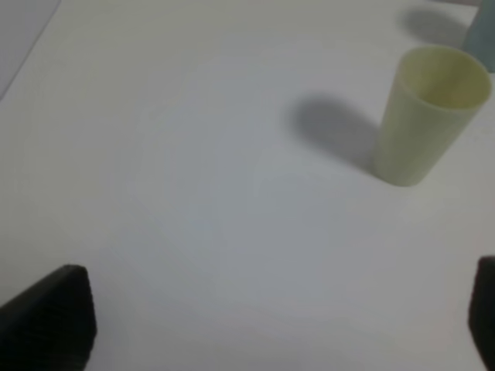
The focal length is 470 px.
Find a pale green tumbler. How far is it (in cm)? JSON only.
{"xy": [428, 116], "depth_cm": 30.8}
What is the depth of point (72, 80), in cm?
44.3
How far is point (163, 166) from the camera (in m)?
0.39
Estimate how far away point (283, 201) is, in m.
0.37
